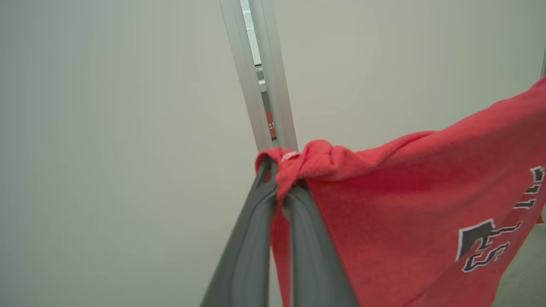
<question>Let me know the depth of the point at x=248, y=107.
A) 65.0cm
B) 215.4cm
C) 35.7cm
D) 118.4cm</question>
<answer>C)</answer>
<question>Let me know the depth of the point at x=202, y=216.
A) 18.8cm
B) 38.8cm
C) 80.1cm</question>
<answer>B)</answer>
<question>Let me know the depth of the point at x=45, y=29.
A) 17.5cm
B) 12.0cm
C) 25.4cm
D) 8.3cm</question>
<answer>C)</answer>
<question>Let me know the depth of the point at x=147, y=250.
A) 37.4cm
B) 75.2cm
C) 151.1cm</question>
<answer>A)</answer>
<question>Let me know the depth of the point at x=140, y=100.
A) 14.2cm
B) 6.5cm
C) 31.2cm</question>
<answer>C)</answer>
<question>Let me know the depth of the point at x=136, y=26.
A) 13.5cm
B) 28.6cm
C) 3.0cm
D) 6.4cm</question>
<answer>B)</answer>
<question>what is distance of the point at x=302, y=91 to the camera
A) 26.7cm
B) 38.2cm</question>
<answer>B)</answer>
